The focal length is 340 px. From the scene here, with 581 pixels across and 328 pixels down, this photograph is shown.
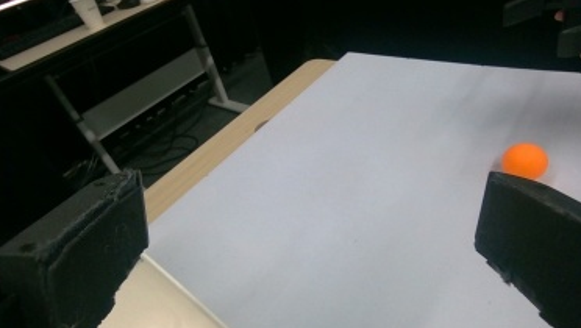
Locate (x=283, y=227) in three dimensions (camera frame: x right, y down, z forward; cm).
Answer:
(-0.9, 7.4, 39.7)

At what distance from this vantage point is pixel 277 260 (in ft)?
1.197

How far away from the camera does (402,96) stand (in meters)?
0.543

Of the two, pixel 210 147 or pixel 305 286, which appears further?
pixel 210 147

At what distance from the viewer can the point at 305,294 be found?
0.329 m

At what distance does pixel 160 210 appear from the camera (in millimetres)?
492

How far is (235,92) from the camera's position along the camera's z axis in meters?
2.244

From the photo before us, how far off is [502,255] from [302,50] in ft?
5.684

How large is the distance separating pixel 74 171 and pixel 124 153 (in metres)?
0.303

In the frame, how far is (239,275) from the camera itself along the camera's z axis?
1.181ft

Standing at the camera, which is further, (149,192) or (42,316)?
(149,192)

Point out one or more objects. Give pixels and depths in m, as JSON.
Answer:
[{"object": "ball", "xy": [523, 160], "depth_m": 0.350}]

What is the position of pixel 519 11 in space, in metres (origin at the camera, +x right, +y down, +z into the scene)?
(0.250, -0.167, 0.373)

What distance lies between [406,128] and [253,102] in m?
1.695

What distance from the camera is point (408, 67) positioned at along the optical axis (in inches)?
23.74

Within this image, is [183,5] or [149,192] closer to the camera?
[149,192]

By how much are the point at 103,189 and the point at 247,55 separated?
2.710 m

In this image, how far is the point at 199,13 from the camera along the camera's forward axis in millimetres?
2203
